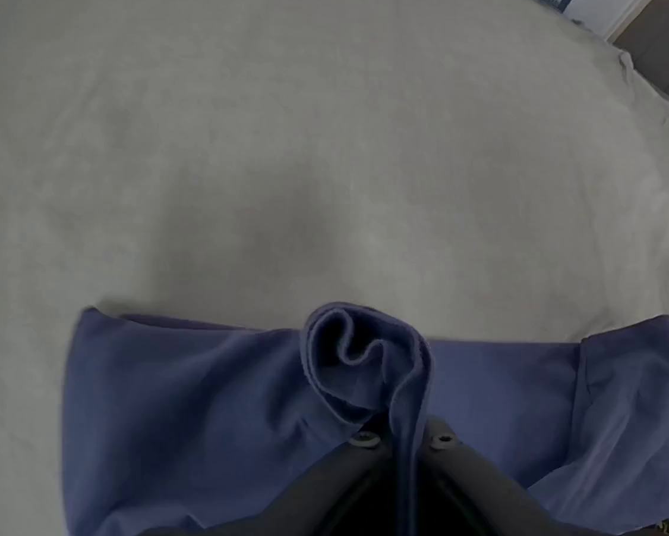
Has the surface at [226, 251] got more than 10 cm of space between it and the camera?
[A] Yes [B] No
A

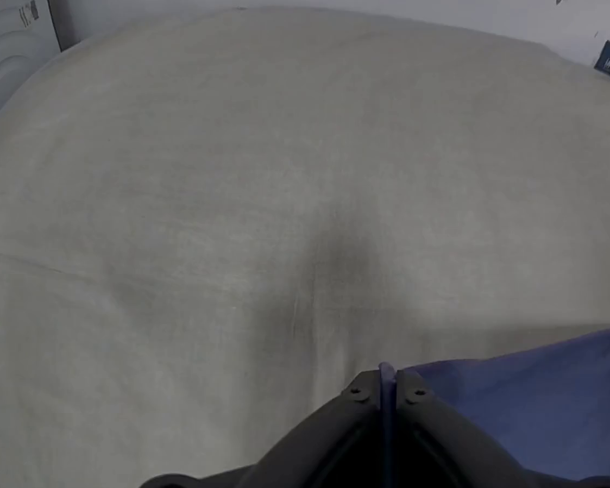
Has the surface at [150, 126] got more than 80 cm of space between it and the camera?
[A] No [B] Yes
A

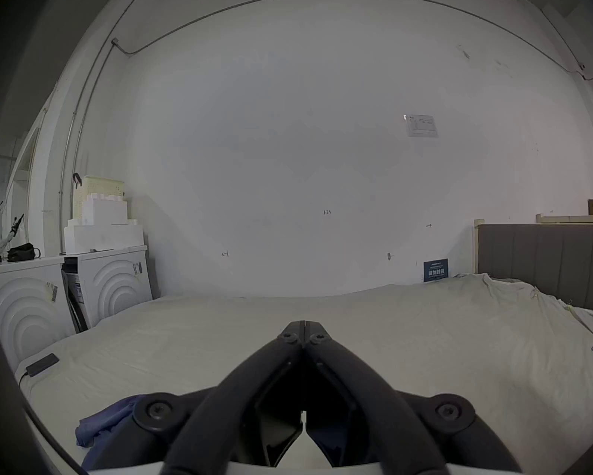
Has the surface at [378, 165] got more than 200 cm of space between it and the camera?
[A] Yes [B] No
B

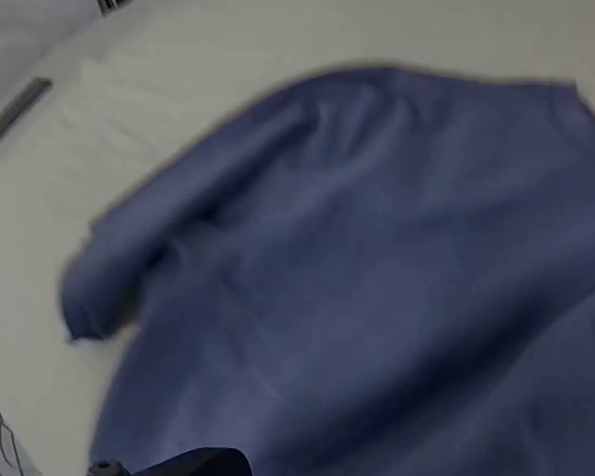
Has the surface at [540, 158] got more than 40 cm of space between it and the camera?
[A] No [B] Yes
A

